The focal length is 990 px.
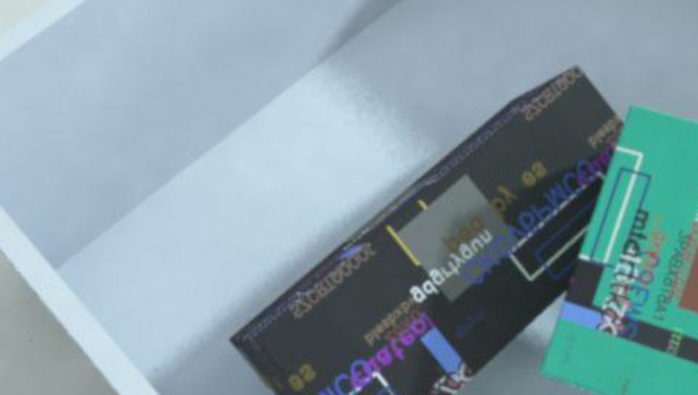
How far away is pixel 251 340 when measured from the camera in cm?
41.0

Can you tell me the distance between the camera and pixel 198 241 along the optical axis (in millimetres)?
520

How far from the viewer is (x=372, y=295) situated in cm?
41.8

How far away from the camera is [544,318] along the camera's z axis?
503 mm

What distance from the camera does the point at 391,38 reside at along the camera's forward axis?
0.576 metres

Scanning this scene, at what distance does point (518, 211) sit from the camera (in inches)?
17.39

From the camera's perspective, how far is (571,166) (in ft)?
1.482

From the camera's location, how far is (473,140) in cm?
48.3

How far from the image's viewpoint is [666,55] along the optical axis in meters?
0.571
